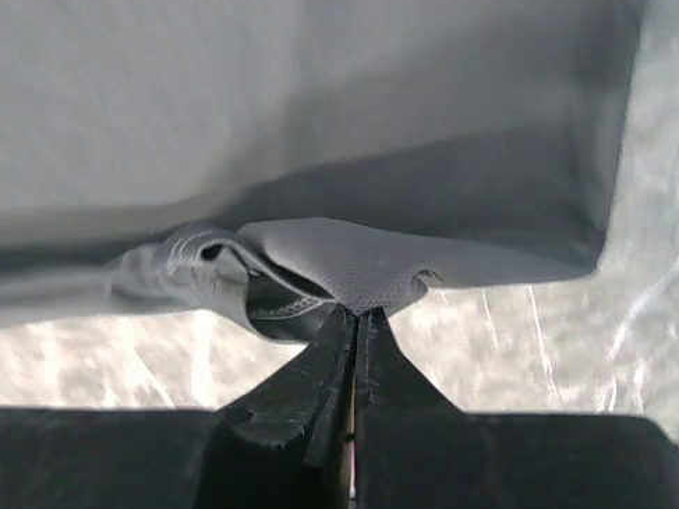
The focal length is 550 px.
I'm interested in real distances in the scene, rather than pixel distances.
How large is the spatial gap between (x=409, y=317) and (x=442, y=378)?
0.153ft

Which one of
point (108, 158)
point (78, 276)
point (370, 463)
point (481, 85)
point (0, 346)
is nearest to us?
point (370, 463)

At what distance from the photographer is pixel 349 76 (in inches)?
8.54

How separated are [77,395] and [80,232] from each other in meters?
0.11

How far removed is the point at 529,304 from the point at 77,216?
218 millimetres

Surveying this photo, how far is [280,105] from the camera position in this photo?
225 millimetres

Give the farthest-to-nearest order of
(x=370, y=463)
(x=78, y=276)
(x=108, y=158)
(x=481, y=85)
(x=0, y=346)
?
(x=0, y=346) → (x=78, y=276) → (x=108, y=158) → (x=481, y=85) → (x=370, y=463)

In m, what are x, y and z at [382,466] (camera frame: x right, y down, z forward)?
(0.003, 0.012, 0.032)

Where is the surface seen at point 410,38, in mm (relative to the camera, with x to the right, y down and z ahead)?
(28, -83, 208)

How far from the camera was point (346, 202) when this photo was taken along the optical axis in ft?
0.80

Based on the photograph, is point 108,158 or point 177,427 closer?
point 177,427

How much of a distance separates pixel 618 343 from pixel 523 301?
0.200 ft

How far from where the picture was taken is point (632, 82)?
0.21 meters

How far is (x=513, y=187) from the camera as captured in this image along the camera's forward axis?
23.5cm

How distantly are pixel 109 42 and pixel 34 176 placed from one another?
0.07 m

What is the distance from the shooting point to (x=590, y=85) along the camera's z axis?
0.21 meters

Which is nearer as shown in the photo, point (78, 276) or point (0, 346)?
point (78, 276)

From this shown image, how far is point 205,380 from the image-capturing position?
12.00 inches

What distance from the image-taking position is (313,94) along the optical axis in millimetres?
222

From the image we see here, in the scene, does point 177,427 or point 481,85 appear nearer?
point 177,427

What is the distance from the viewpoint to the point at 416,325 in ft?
0.92

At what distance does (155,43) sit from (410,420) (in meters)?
0.22

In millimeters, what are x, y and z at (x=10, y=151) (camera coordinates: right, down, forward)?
(-140, -44, 241)
